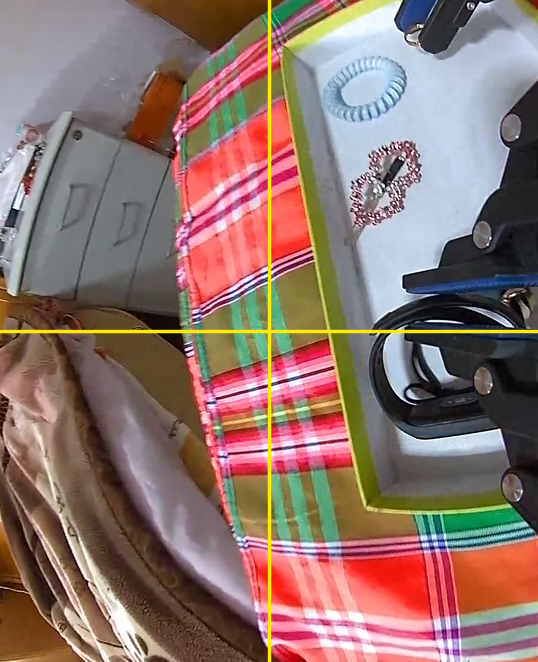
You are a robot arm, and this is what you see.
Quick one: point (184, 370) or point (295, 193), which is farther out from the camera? Point (184, 370) lies farther out.
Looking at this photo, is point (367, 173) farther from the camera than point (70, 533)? no
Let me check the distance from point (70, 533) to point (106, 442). approx 412 millimetres
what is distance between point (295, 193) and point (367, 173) They're about 48 millimetres apart.
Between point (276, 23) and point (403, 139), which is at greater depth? Point (276, 23), by depth.
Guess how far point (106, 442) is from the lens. Maybe 400 millimetres.
